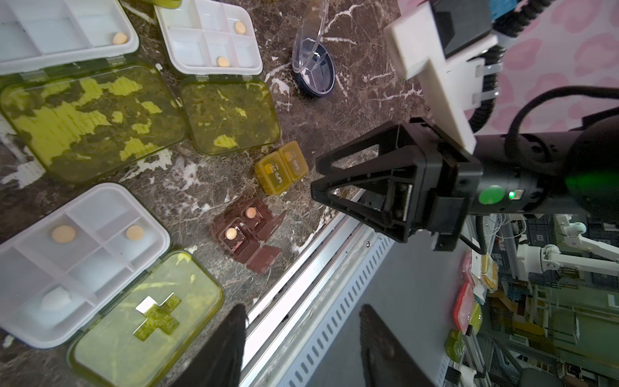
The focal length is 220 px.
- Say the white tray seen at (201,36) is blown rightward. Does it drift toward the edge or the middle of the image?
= the middle
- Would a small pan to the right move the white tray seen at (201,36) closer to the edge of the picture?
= yes
